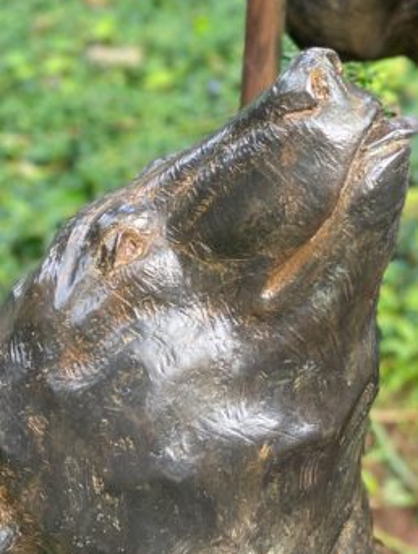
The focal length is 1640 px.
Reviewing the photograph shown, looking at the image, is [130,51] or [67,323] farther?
[130,51]

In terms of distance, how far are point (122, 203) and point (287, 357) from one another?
0.50 feet

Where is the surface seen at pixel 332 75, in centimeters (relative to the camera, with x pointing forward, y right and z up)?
(104, 8, 13)

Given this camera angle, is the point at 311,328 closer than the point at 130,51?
Yes

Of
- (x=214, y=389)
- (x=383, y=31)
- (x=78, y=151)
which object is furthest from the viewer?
(x=78, y=151)

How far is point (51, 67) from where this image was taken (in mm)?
4242

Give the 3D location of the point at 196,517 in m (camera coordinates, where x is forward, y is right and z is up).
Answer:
(1.09, -0.01, -0.16)

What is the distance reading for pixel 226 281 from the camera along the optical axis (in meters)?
1.08

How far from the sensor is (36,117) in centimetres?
405

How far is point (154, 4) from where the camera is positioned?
4.55m

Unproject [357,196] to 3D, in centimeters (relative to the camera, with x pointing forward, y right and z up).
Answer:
(105, 10, 5)

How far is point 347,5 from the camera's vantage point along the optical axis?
148 cm

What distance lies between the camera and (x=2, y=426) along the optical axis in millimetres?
1124

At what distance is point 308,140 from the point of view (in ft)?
3.38

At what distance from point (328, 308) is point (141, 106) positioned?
302 cm

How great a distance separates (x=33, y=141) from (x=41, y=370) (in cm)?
293

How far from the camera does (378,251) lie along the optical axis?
42.5 inches

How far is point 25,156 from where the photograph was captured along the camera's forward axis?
12.9ft

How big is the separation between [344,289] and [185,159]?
0.14 meters

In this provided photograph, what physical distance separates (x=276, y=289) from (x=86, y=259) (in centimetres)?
13

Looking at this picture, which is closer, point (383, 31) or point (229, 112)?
point (383, 31)

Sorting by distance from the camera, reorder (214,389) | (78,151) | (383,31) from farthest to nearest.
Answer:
(78,151) > (383,31) > (214,389)

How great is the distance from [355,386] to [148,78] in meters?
3.15
